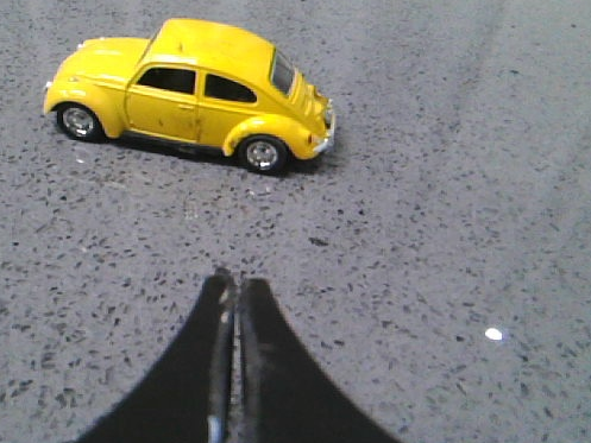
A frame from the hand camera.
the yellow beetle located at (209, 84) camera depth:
20 cm.
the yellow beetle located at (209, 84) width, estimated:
5 cm.
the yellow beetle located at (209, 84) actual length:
10 cm.
